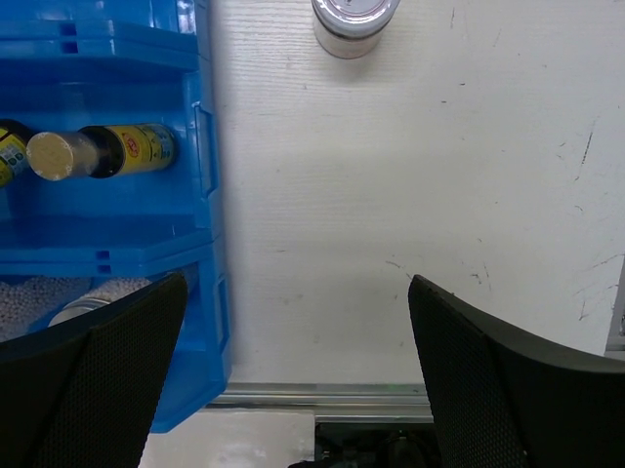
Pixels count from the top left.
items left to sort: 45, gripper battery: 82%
Operator: which way to nudge the arm for the spot at column 355, row 19, left or right
Robot: Should be right.
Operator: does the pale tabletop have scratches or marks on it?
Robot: yes, it does
Operator: In gripper-forward terms, how far away is the spot at column 355, row 19 from the tips?
Robot: Approximately 0.19 m.
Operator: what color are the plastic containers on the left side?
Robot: bright blue
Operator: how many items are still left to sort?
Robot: 45 items
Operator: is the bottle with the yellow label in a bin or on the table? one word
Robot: bin
